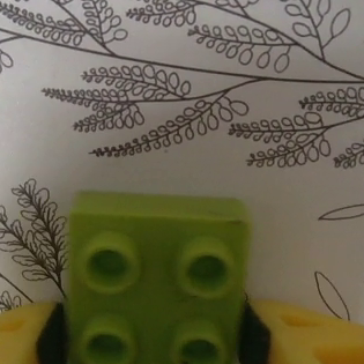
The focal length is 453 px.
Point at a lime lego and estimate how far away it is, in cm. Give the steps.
Pixel: (157, 275)
Opposite edges: (65, 307), (242, 315)
Size in the image = sqrt((242 - 65)^2 + (315 - 307)^2) = 177 px
True size: about 3.2 cm
Depth = focal length * true size / size in the image = 453 * 3.2 / 177 = 8.2 cm
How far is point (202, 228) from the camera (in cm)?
7.5
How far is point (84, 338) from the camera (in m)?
0.080
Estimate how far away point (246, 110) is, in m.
0.080
